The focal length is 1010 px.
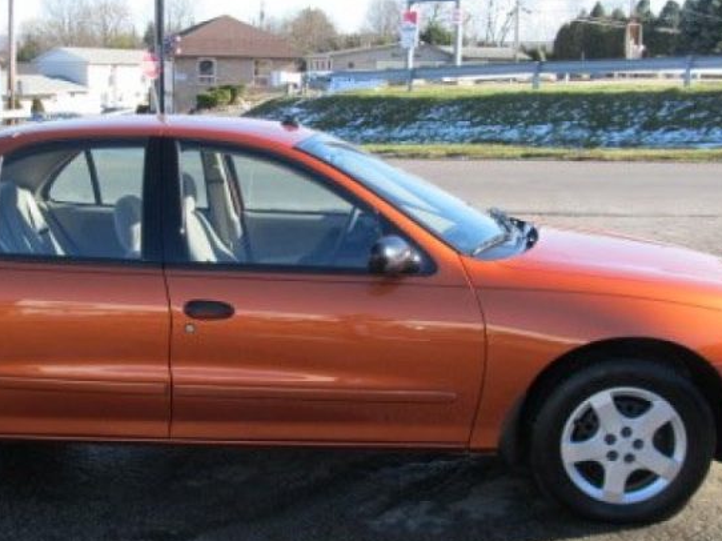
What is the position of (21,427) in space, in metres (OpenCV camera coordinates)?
(-1.38, 0.64, 4.02)

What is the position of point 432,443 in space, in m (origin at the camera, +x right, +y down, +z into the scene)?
(0.28, 0.67, 3.99)

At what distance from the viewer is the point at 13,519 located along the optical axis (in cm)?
398

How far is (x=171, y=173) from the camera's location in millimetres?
4100

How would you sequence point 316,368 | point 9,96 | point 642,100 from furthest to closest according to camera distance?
point 9,96 → point 642,100 → point 316,368

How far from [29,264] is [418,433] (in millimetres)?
1681

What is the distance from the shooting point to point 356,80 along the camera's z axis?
4902cm

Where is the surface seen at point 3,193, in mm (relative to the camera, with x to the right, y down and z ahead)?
(-1498, -322, 4140)

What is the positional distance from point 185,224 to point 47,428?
1004 mm

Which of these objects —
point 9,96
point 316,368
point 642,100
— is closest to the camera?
point 316,368

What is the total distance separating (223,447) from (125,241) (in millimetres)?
920

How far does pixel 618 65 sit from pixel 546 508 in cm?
3472

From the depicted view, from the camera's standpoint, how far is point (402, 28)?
38990mm

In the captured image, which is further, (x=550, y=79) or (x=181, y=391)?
(x=550, y=79)

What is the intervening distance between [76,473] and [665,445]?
249 centimetres

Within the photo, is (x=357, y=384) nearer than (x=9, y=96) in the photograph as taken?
Yes

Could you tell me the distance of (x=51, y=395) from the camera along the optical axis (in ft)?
12.9

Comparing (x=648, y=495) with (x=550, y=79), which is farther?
(x=550, y=79)

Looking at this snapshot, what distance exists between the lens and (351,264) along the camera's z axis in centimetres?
395

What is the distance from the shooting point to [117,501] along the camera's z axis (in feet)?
13.7

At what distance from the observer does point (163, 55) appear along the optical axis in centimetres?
3455

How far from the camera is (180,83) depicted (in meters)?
79.1

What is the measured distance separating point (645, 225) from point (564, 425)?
8147mm
